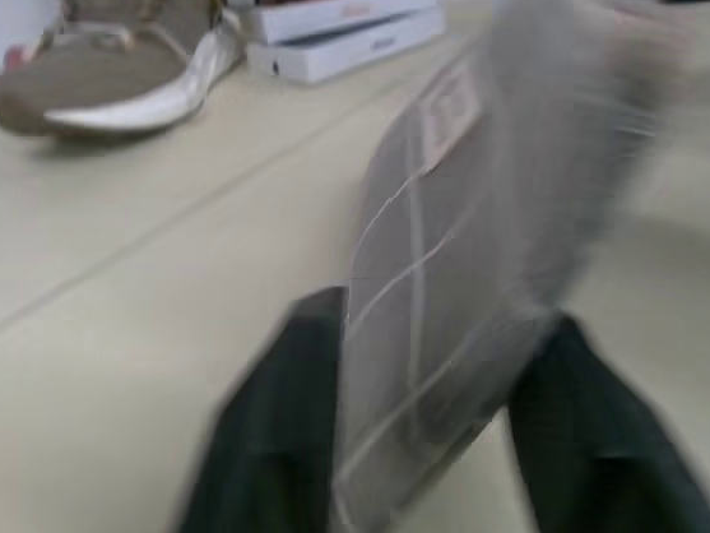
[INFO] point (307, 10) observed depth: 43.5 cm
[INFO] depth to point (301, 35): 43.7 cm
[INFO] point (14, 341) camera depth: 19.8 cm
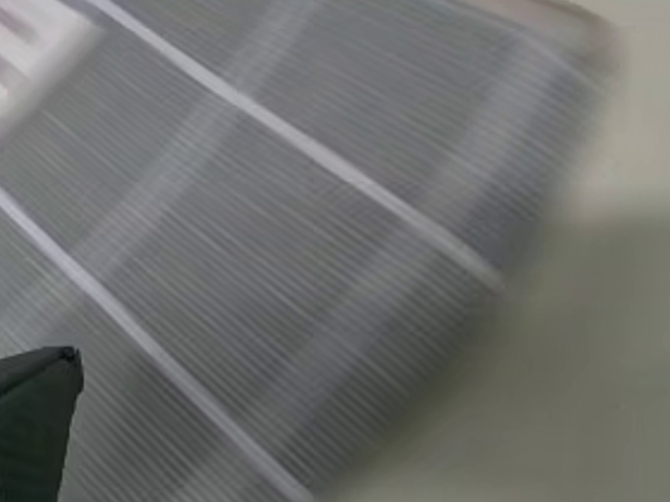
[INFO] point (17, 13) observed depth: 16.8 cm
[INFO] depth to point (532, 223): 11.5 cm
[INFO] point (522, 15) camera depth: 12.9 cm
